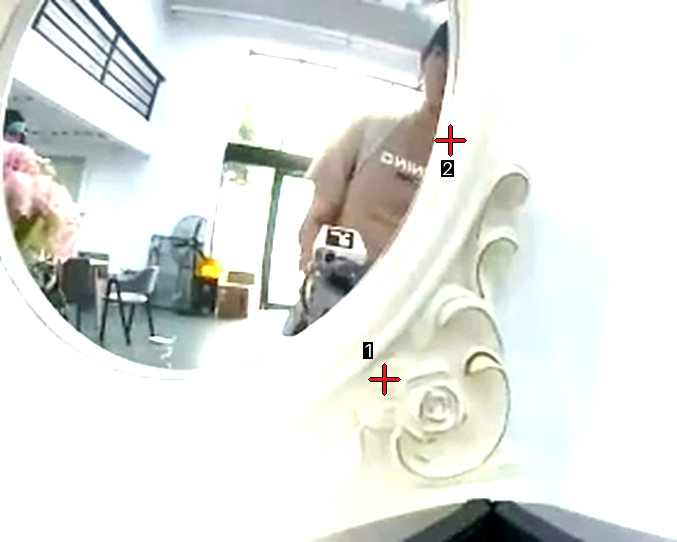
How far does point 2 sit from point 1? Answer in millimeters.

216

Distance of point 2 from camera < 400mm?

yes

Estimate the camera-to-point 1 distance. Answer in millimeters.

318

